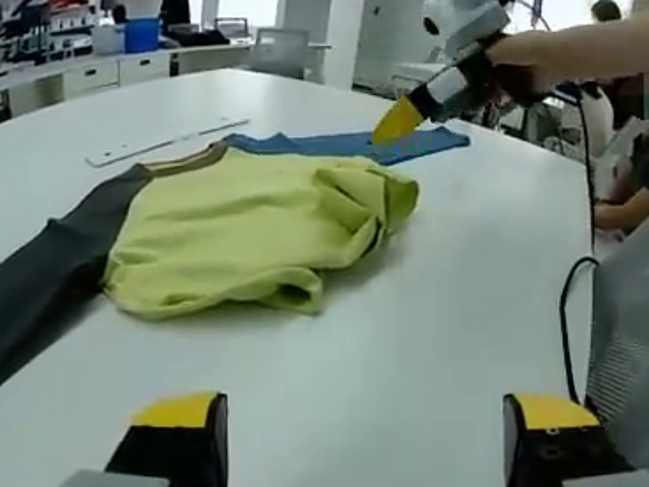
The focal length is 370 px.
Guess how far the white table at pixel column 362, row 410 is from the lens. [centimeters] Round it. Say it as you would aloud.
Answer:
Nineteen centimetres.
Guess how far point column 540, row 454 is from the lens. [centimeters] Round it. Say it as you would aloud.
Answer:
Seven centimetres.
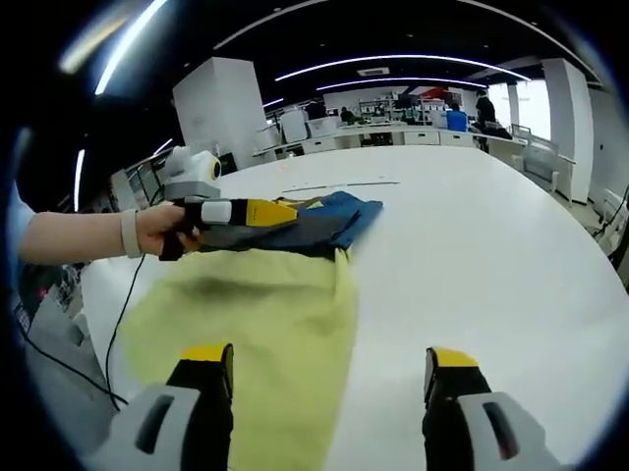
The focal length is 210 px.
Guess how far point column 443, row 239 is from the lens. [centimeters] Round it. Say it as you would aloud.
Answer:
Twenty-three centimetres.
Guess how far the garment at pixel column 314, row 224 is from the lens. [centimeters] Round it. Say it as you would aloud.
Answer:
Thirty centimetres.
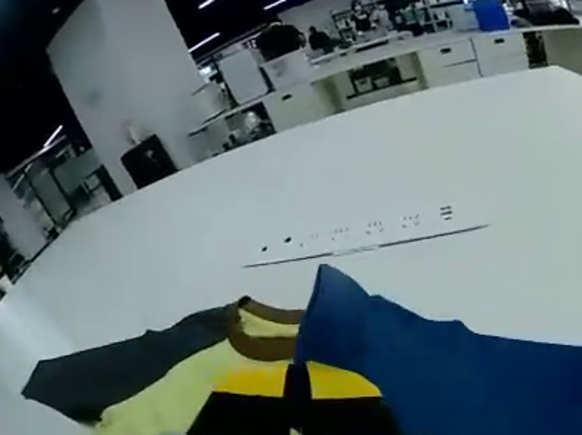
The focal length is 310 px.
Guess how far the brownish collar at pixel column 263, row 333 is from the lens. [centimeters] Round it. Say it as you would aloud.
Answer:
Twenty-seven centimetres.
Guess how far point column 505, row 406 is from the lens. [centimeters] Round it. Say it as you would aloud.
Answer:
Thirteen centimetres.
